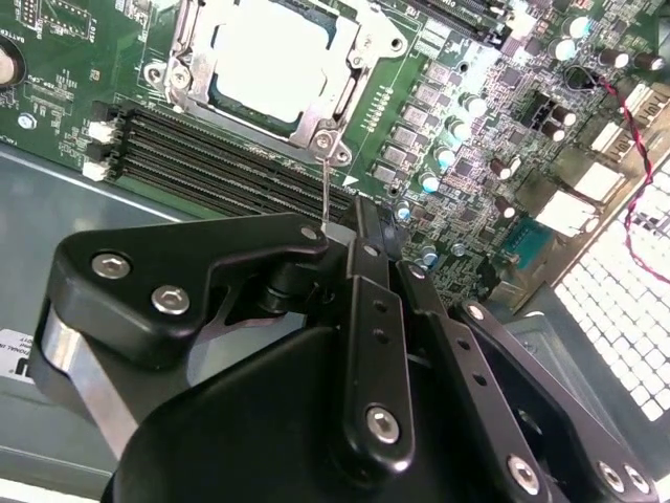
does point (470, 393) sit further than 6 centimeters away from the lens yes
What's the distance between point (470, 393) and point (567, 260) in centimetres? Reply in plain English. The distance is about 15.0 centimeters.
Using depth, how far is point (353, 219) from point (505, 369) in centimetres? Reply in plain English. Estimated: 6.8 centimeters.
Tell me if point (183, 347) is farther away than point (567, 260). no
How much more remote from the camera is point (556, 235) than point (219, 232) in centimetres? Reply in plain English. Looks like 11.6 centimeters.
